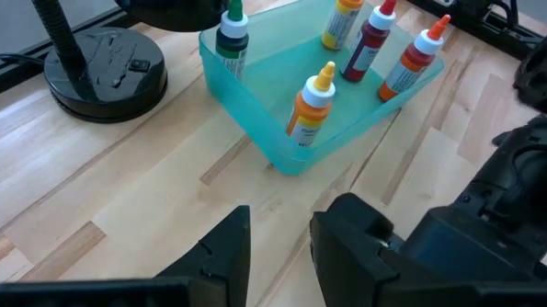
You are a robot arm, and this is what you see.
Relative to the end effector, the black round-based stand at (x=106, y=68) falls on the left.
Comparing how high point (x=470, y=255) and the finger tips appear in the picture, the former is lower.
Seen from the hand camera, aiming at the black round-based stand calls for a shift up.
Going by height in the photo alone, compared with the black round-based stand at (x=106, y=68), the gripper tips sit lower.
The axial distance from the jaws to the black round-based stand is 24 cm.
